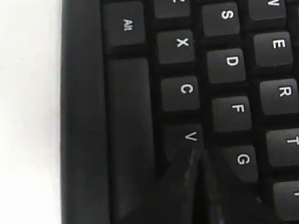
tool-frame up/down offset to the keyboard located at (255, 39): 4.2 centimeters up
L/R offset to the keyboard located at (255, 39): 2.3 centimeters right
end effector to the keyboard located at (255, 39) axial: 4.1 centimeters
